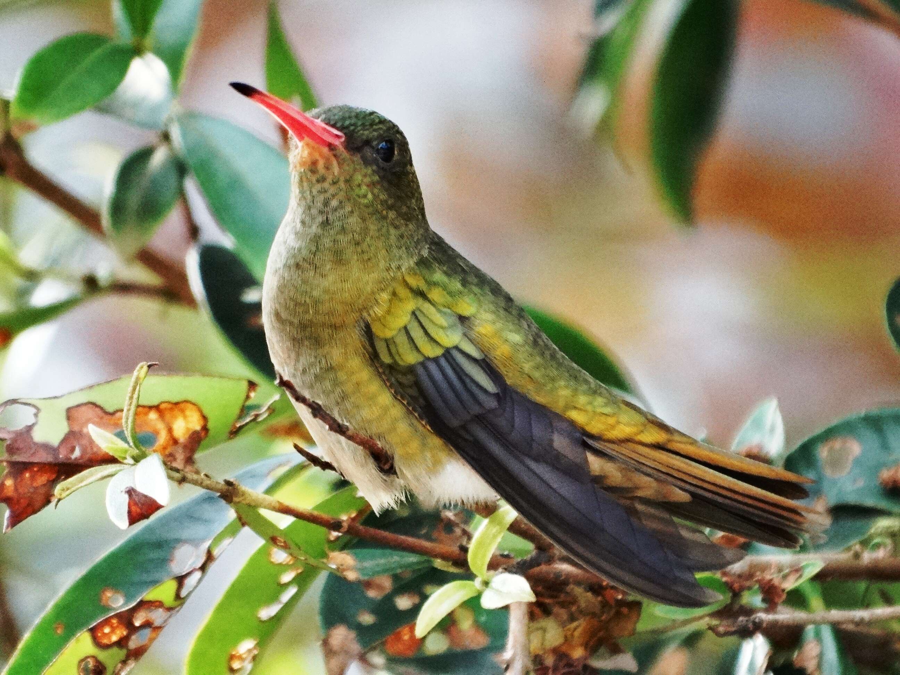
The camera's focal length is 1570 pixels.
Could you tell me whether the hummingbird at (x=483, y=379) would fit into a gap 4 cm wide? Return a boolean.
true

